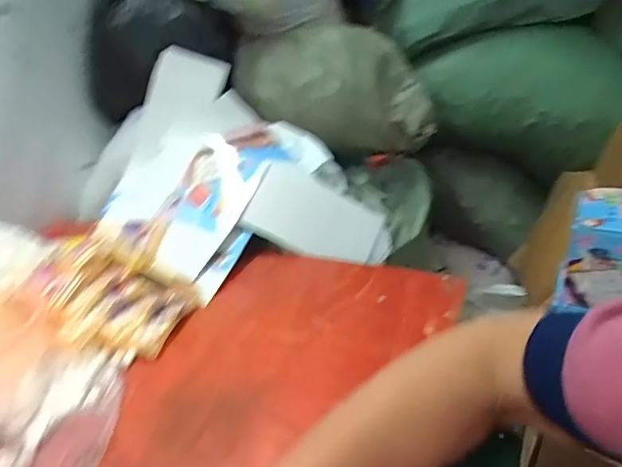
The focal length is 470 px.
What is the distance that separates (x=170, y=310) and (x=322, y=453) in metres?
0.44

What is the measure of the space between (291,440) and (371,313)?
9.23 inches

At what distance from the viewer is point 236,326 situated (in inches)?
25.85

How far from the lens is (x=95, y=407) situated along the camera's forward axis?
0.52 meters

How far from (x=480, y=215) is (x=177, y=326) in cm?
93.5

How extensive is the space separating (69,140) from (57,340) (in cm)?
59.4

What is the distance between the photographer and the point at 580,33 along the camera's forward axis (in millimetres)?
1062

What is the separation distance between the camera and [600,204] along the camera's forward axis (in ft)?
2.25

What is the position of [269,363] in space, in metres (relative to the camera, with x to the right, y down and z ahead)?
(-0.052, 0.164, 0.586)

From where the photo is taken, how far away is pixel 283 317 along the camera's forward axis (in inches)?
26.16

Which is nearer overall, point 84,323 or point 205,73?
point 84,323

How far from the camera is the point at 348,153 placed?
1110 millimetres

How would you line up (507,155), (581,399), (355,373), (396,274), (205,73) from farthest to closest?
(507,155)
(205,73)
(396,274)
(355,373)
(581,399)

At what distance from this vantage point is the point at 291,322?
2.150 feet

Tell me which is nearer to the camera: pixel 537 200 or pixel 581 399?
pixel 581 399

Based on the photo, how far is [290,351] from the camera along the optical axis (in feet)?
1.99

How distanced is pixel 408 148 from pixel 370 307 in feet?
1.58

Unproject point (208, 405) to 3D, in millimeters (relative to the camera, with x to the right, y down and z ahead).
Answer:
(-115, 193, 524)

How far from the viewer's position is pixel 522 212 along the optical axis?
4.066ft

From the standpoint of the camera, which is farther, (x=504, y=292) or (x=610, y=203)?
(x=504, y=292)

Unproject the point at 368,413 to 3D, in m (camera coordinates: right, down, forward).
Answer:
(0.034, 0.107, 0.278)

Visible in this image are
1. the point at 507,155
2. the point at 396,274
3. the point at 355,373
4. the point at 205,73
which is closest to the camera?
the point at 355,373

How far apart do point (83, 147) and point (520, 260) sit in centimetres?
103.2
